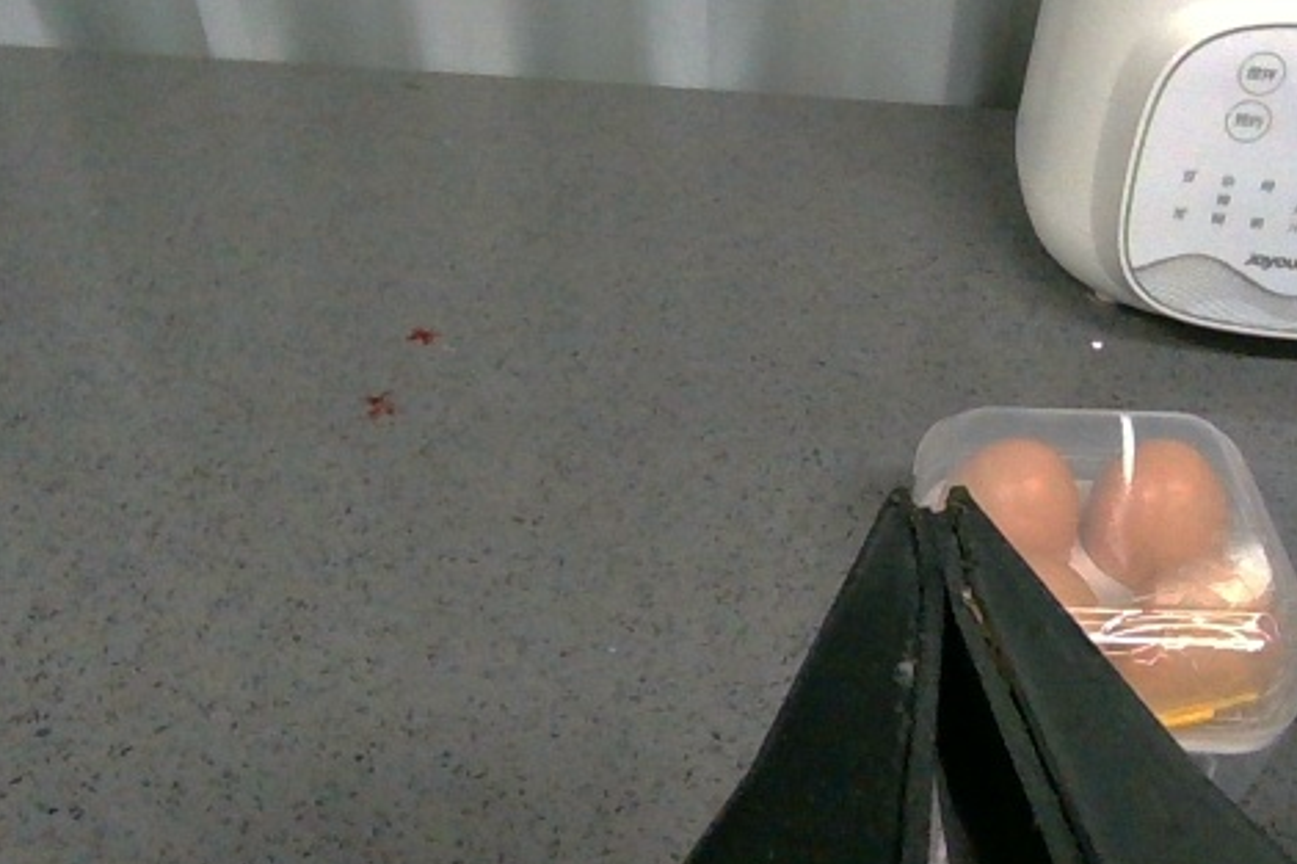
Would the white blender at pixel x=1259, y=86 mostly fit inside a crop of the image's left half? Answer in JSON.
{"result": "no"}
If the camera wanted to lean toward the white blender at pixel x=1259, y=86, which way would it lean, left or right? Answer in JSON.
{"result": "right"}
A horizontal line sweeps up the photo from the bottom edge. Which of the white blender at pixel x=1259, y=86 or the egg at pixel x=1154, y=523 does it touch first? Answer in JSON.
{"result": "the egg"}
